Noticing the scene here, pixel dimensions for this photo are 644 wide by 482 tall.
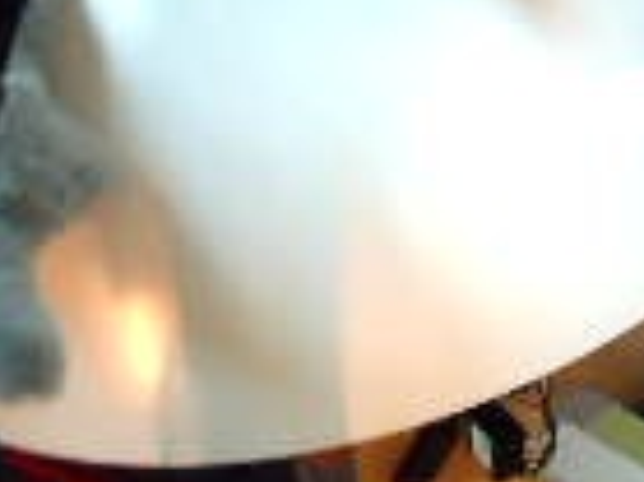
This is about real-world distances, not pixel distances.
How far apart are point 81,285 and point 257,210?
0.326 ft

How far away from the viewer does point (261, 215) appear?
16.1cm

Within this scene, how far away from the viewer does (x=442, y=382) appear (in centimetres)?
19.4

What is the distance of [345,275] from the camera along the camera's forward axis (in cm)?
17.2

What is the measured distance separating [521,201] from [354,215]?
103mm

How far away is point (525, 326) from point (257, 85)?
0.211m

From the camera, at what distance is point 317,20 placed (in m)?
0.151

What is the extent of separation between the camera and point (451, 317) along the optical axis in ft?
0.604

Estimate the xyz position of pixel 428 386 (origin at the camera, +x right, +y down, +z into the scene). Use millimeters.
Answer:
(60, 87, 193)

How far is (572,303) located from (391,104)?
185mm

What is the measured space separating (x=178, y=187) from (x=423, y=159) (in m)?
0.120

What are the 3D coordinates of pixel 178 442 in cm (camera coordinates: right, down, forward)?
(-8.4, 11.6, 18.2)

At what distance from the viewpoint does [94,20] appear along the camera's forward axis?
0.431 ft

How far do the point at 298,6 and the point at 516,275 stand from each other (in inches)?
7.55

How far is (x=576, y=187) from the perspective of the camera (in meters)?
0.190

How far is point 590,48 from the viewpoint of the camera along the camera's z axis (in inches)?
7.18

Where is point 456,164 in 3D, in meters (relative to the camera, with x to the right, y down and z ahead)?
(0.071, -0.040, 0.174)

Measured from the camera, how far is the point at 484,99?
17.2cm
